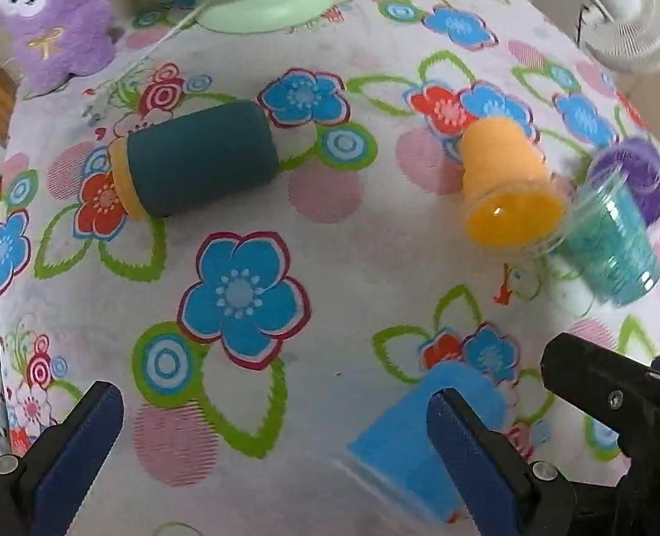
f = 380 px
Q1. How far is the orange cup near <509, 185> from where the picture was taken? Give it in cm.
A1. 19.0 centimetres

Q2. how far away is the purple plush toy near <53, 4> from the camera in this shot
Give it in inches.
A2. 9.5 inches

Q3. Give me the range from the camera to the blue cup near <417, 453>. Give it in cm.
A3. 20.3 centimetres

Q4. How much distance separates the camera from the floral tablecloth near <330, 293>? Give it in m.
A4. 0.240 metres

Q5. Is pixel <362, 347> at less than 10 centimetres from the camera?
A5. No

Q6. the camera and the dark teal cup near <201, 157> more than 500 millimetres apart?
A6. No

